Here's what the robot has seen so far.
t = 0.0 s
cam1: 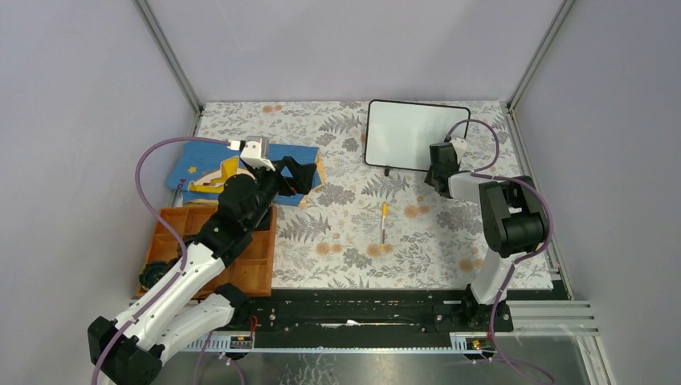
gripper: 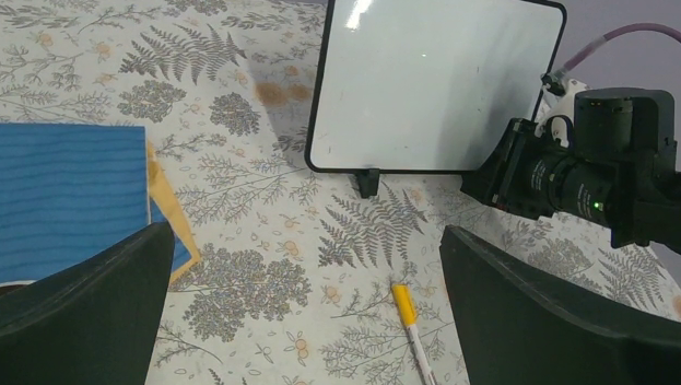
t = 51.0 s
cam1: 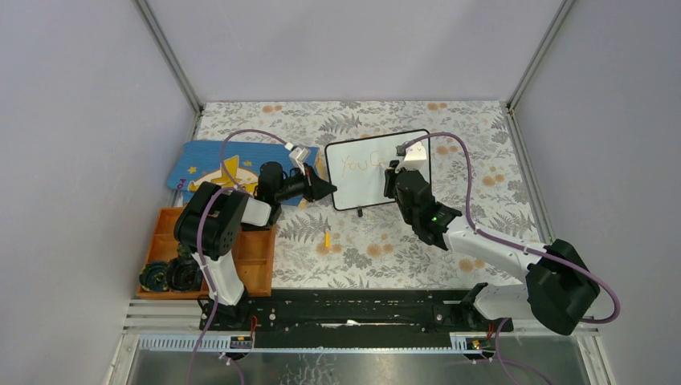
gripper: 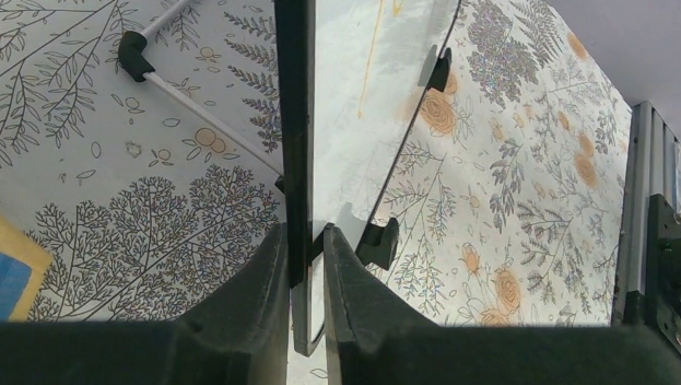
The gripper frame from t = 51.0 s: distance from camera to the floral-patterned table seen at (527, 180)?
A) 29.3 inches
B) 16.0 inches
B) 16.0 inches
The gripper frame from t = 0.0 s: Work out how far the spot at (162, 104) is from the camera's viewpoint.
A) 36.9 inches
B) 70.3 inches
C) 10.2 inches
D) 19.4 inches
D) 19.4 inches
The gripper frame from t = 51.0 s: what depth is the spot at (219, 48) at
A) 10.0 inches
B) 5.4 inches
A) 10.0 inches
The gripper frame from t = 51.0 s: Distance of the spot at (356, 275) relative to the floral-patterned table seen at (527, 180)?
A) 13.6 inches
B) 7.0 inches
A) 13.6 inches
